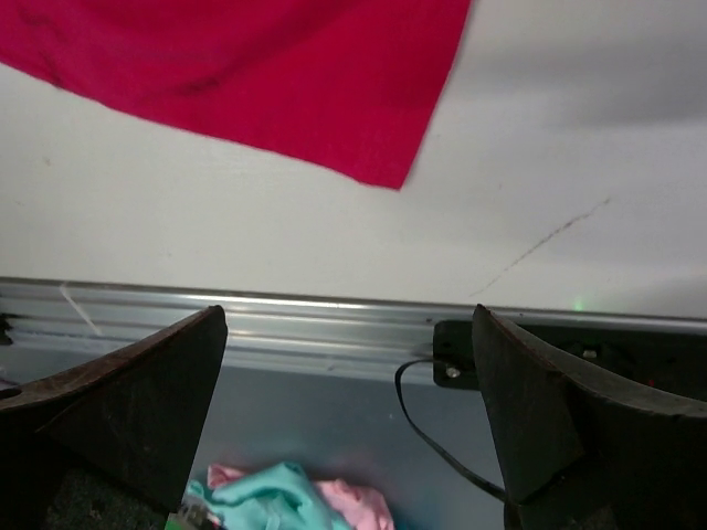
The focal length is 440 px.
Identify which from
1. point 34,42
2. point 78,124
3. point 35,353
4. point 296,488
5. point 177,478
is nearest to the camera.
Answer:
point 177,478

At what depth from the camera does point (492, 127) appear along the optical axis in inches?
8.06

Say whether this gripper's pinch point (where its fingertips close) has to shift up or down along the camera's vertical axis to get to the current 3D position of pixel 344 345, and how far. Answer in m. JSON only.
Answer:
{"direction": "down", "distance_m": 0.046}

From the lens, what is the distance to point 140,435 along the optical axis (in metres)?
0.09

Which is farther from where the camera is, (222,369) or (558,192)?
(222,369)

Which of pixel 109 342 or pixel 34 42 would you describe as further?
pixel 109 342

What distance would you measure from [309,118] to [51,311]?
327 mm

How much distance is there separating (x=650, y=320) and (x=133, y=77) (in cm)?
32.6

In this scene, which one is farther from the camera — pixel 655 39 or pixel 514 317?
pixel 514 317

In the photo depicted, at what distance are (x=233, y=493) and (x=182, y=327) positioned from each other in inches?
19.98

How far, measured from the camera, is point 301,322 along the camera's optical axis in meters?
0.33

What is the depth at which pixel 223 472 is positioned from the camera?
22.13 inches

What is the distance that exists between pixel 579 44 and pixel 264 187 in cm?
17.1

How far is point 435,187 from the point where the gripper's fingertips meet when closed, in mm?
111

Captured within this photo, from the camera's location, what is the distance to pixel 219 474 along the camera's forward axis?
560mm

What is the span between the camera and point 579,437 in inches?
2.94

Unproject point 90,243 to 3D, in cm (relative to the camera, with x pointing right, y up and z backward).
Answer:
(-20.0, 1.4, -31.5)

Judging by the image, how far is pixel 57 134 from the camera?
25.3 cm

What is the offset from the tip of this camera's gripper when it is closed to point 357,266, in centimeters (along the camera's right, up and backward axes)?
(0.2, 1.6, -13.3)

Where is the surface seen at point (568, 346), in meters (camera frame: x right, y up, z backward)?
(0.135, -0.055, -0.282)

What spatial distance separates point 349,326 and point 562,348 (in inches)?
5.78

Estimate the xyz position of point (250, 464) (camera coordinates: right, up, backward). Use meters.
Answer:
(-0.142, -0.254, -0.544)

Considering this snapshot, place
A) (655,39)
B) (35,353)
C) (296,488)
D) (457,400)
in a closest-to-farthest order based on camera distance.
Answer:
1. (655,39)
2. (457,400)
3. (35,353)
4. (296,488)

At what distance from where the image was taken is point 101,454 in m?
0.08

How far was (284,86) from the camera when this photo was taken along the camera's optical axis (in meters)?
0.21

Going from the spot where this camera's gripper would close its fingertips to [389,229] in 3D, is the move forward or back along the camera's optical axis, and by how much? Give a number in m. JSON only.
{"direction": "forward", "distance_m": 0.108}

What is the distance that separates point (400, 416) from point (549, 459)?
1.077ft
